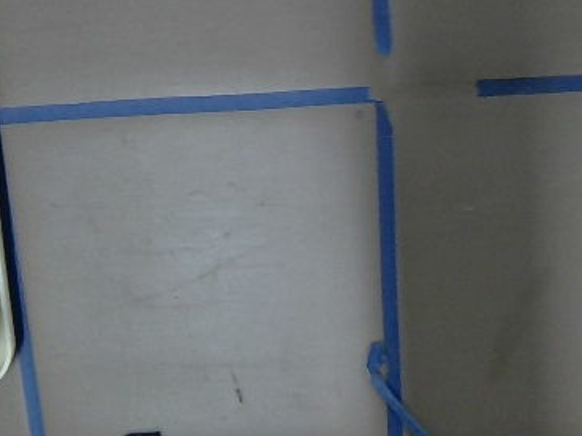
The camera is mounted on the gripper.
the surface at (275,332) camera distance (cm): 48.0
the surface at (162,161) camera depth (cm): 45.5
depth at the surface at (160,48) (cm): 43.6
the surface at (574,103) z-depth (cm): 42.5
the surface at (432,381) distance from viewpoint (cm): 48.1
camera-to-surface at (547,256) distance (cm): 45.2
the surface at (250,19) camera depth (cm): 42.7
